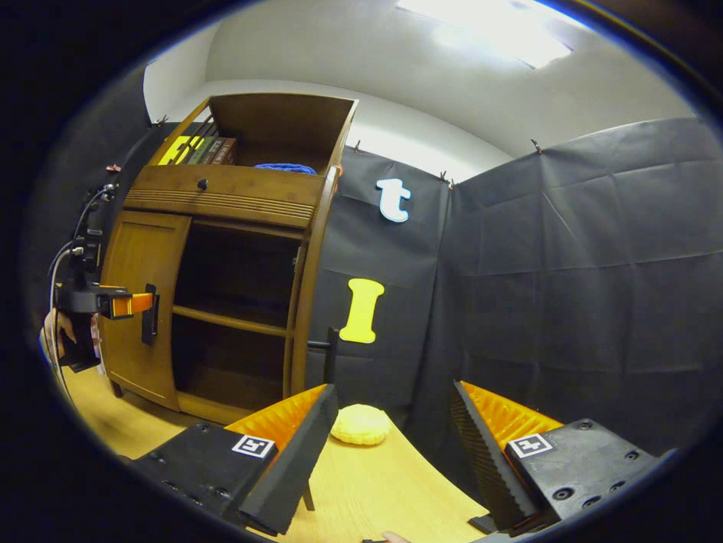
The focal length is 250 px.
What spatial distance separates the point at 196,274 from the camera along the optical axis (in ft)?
2.399

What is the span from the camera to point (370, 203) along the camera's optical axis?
1182mm

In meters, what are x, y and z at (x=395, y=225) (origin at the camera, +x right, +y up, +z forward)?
(0.168, 0.261, 1.205)

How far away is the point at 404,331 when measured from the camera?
3.799 feet

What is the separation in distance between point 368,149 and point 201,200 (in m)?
1.164

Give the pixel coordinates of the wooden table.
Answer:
(377, 492)

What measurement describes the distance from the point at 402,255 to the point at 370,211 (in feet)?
0.962

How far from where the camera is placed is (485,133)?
7.049 ft

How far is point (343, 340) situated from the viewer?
3.519 feet

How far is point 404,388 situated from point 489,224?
1.015 meters

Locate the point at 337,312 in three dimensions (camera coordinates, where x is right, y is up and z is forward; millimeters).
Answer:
(-110, -206, 1074)

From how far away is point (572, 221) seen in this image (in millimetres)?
602

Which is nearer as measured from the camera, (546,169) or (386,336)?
(546,169)

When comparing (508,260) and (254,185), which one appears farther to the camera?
(508,260)

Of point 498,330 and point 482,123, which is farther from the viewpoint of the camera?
point 482,123

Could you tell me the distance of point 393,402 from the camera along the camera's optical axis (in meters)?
1.098

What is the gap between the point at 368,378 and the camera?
3.552 feet

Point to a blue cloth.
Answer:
(285, 167)

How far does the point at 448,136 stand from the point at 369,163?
1.532 metres
